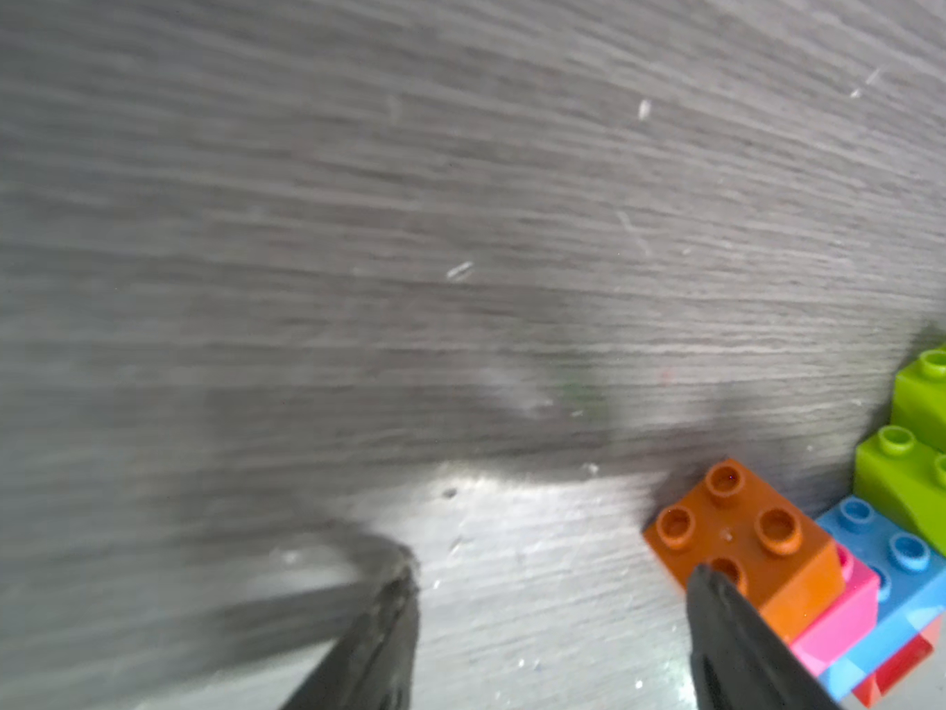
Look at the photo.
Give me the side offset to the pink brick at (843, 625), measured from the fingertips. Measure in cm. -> right: 6.8
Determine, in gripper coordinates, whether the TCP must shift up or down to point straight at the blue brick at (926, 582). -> down
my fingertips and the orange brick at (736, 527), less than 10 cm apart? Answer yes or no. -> yes
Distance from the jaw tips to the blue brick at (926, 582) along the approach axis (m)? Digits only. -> 0.022
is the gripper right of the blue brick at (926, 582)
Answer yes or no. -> no
